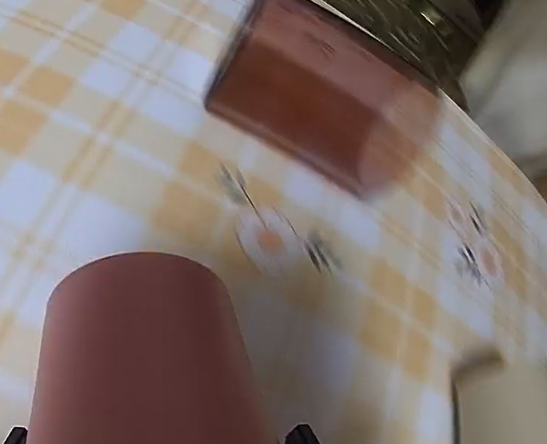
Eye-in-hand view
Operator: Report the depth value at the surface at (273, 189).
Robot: Roughly 21.4 cm.
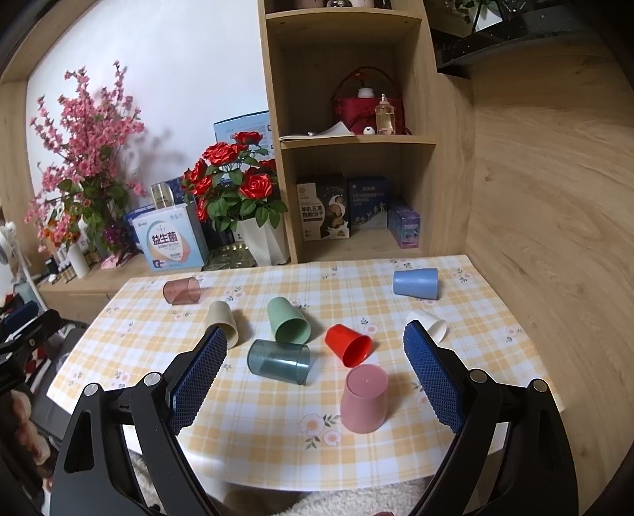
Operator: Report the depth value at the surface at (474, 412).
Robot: Roughly 5.3 cm.
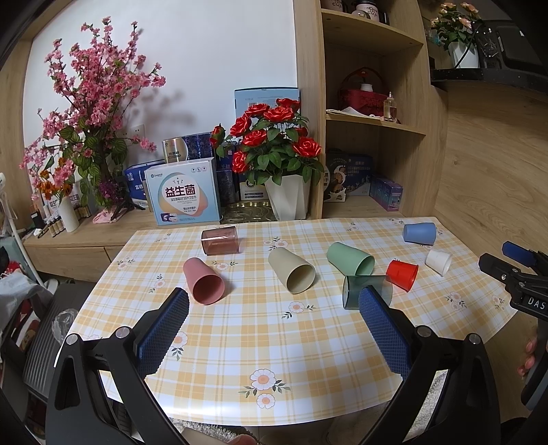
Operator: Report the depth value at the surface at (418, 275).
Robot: Roughly 44.0 cm.
